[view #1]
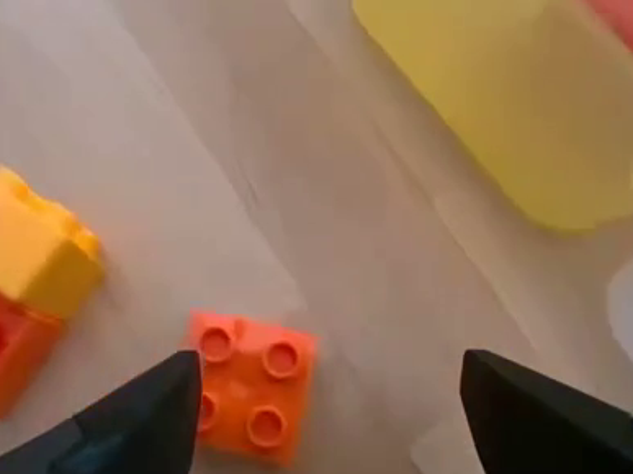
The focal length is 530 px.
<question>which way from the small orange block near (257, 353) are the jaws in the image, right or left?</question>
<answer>right</answer>
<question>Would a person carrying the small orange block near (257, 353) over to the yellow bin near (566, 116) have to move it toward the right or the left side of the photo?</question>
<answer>right</answer>
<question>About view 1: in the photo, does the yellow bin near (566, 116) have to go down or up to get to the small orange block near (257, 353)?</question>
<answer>down</answer>
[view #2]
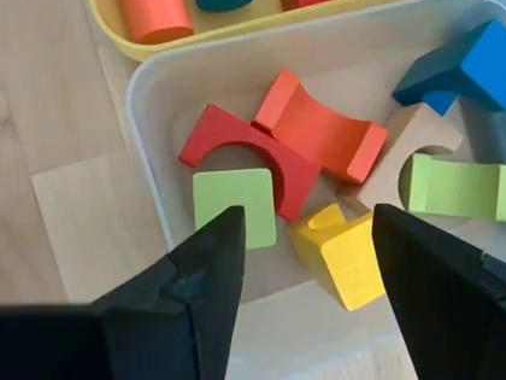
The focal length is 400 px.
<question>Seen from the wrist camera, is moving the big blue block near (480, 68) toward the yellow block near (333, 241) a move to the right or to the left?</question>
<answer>left</answer>
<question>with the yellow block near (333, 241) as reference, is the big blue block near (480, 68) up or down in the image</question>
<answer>up</answer>
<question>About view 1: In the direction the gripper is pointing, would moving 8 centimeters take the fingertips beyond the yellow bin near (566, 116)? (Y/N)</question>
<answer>Y</answer>
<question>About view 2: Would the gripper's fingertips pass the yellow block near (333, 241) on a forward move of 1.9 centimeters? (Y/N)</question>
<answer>N</answer>
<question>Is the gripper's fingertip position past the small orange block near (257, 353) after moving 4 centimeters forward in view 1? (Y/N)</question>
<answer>Y</answer>
